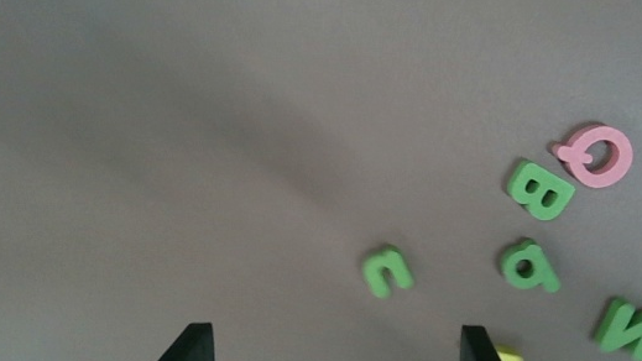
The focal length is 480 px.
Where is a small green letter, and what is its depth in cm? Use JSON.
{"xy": [630, 330], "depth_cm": 27.1}
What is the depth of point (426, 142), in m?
0.257
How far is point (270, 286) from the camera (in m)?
0.280
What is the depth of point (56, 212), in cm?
27.3
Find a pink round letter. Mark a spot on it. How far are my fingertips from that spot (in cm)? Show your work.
Where the fingertips would meet: pixel (336, 357), depth ≈ 16.4 cm
Pink round letter: pixel (573, 152), depth ≈ 24.8 cm
Ahead = object depth - fingertip depth = 24.8 - 16.4 = 8.4 cm
Right of the fingertips ≈ 11.8 cm
Down from the fingertips ≈ -7.4 cm
Total distance = sqrt(ahead^2 + right^2 + down^2) = sqrt(8.4^2 + 11.8^2 + (-7.4)^2) = 16.3 cm
